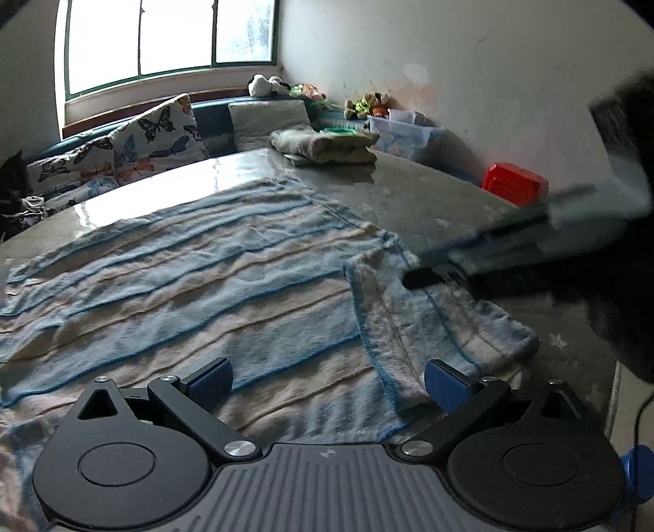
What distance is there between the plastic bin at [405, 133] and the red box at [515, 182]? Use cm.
72.5 centimetres.
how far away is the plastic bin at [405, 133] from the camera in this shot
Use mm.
1577 millimetres.
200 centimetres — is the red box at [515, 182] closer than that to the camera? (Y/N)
Y.
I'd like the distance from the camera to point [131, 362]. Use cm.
16.4 centimetres.
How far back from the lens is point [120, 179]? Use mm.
1319 millimetres.
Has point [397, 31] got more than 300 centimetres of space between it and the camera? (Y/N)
N.
